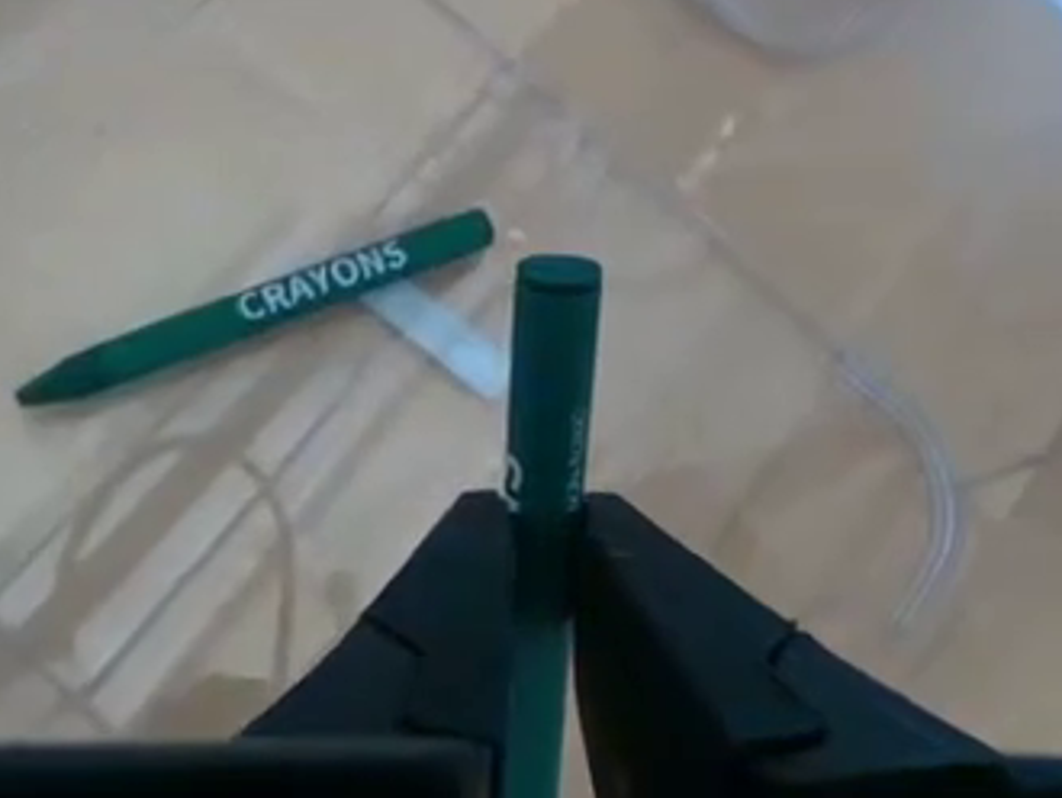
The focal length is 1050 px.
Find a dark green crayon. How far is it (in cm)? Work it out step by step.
Location: (423, 249)
Edges: (17, 400), (491, 224)
Apparent size = √((491 - 17)² + (400 - 224)²) = 506 px
Actual size ≈ 9.1 cm
Depth = focal length × actual size / apparent size = 1050 × 9.1 / 506 = 18.9 cm
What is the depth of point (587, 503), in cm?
10.0
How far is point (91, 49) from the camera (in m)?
0.205
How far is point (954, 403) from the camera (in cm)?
21.8
